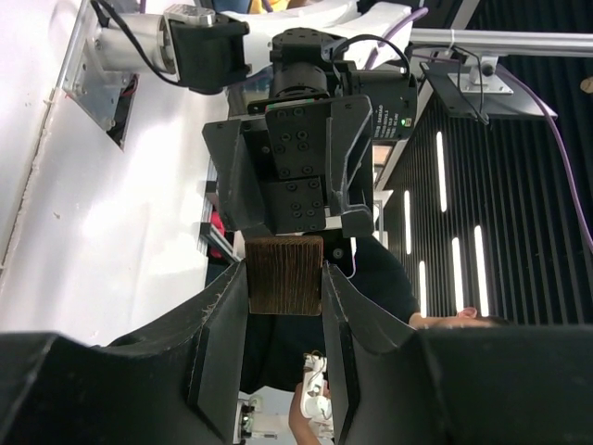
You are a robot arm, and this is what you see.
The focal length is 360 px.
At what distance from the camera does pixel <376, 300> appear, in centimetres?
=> About 105 cm.
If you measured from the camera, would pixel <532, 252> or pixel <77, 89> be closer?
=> Pixel <77, 89>.
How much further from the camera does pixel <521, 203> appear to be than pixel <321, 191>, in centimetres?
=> About 296 cm.
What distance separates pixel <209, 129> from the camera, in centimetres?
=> About 20 cm.
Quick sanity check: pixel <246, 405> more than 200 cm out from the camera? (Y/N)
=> N.
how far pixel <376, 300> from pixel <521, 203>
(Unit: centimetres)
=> About 281 cm.
